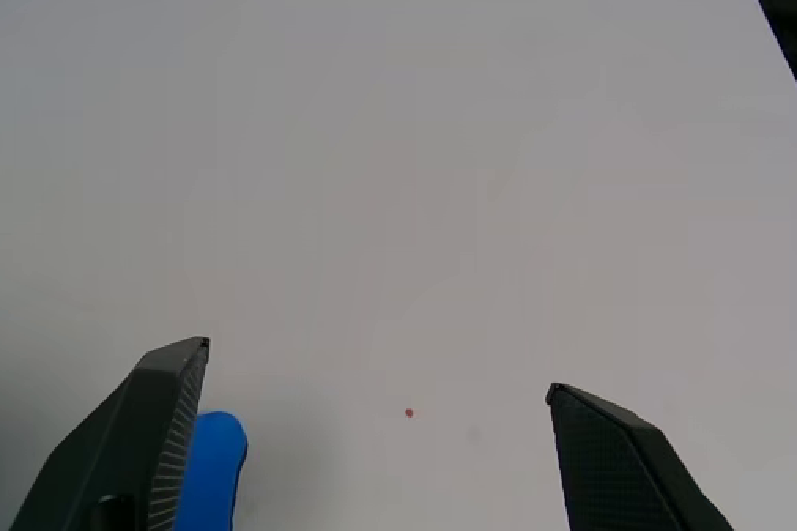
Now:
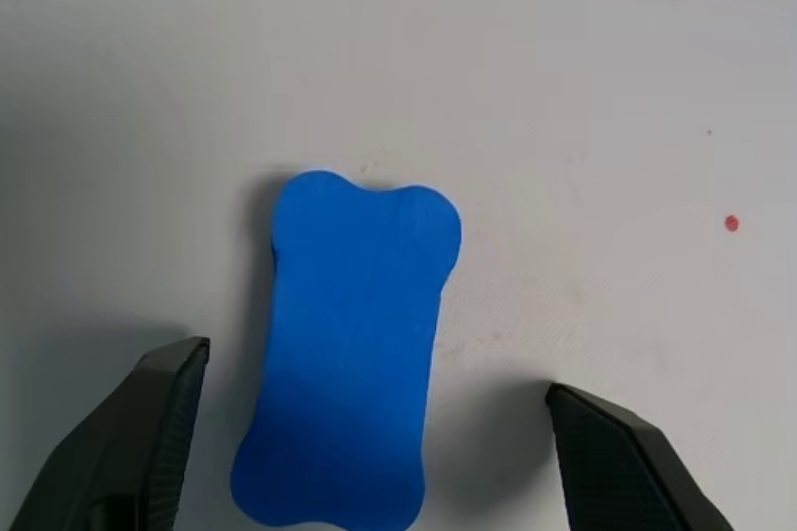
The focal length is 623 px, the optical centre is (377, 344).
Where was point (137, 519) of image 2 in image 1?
on the gripper
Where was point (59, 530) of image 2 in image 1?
on the gripper
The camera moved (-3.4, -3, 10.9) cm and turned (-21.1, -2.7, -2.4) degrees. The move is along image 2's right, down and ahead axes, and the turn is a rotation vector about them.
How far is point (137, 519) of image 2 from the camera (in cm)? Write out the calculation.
Same point in image 1: it moves with the camera, so can't triangulate
Depth ≈ 7.8 cm
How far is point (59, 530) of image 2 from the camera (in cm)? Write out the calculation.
Same point in image 1: it moves with the camera, so can't triangulate
Depth ≈ 7.0 cm
